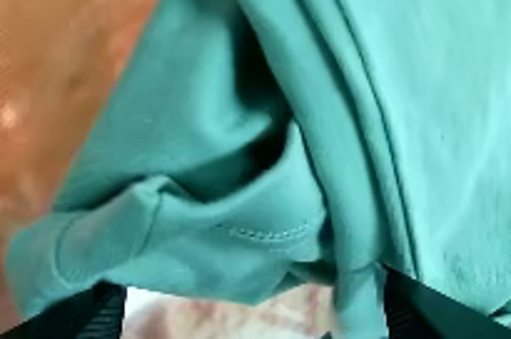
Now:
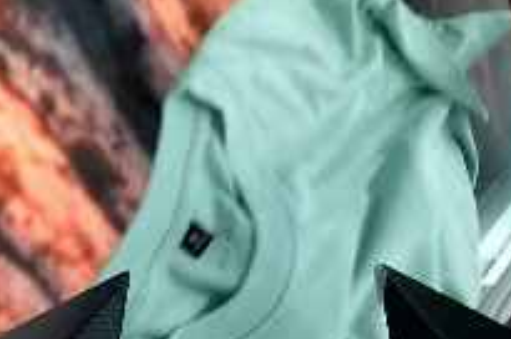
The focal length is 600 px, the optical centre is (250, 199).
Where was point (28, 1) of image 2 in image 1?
out of view
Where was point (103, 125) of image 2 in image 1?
out of view
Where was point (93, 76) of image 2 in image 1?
out of view
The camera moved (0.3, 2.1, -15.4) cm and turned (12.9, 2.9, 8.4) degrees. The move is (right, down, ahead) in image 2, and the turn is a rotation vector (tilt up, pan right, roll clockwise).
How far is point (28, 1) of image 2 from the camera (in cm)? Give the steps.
Same point in image 1: out of view, so can't triangulate
Depth ~ 24.5 cm
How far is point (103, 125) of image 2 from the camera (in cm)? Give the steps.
Same point in image 1: out of view, so can't triangulate
Depth ~ 27.6 cm
